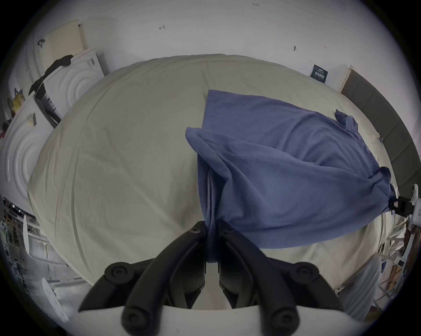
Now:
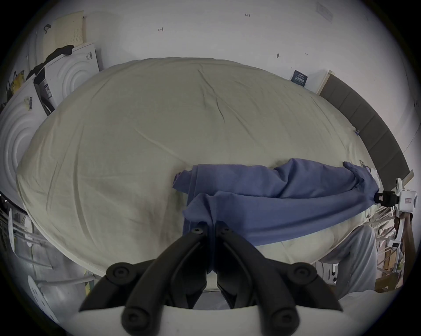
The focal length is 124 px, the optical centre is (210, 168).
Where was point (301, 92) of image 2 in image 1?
[324, 92]
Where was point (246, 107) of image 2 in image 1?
[258, 125]
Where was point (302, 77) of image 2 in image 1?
[322, 72]
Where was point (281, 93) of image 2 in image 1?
[303, 97]
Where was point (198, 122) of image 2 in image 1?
[189, 157]
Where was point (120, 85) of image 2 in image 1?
[117, 97]
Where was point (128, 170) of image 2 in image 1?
[114, 222]
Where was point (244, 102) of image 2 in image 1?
[255, 116]
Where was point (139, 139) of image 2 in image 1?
[123, 182]
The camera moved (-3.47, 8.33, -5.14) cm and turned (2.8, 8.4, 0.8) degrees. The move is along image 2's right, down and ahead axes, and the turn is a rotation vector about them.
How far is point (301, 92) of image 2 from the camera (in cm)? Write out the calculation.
Same point in image 1: (324, 92)
Lens distortion: too large to triangulate
Estimated depth ≈ 56.8 cm
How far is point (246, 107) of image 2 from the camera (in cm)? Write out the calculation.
Same point in image 1: (258, 125)
Lens distortion: too large to triangulate
Estimated depth ≈ 29.0 cm
